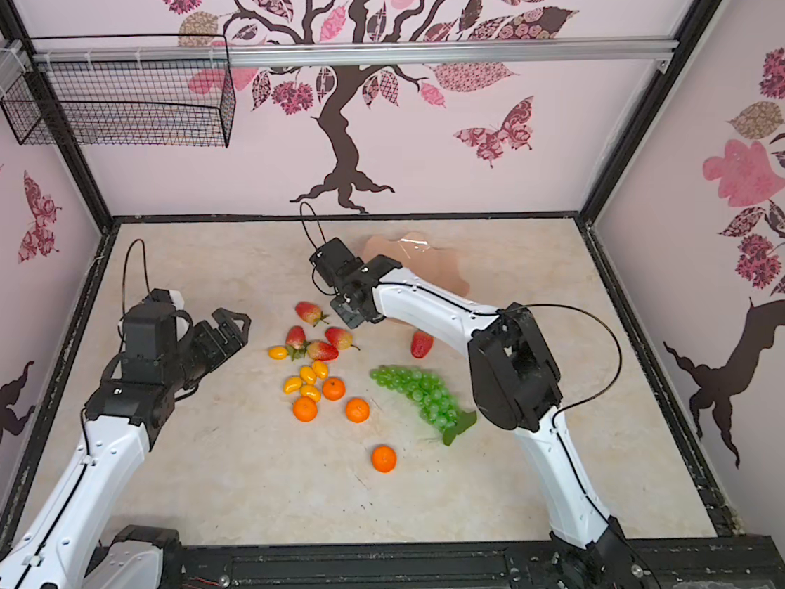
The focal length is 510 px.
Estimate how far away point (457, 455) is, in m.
0.880
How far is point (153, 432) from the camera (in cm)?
58.2
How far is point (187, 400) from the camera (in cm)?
71.7
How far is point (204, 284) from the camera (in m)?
1.111
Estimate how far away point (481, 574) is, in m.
0.773
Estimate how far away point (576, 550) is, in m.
0.658
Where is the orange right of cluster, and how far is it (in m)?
(358, 410), 0.897 m
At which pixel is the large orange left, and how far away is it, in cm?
(304, 408), 90.4 cm
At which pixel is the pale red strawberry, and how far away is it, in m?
(320, 350), 0.979 m
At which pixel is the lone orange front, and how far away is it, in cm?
(384, 457), 84.3 cm
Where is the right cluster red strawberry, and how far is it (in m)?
(342, 339), 0.989 m
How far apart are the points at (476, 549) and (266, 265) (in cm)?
68.0
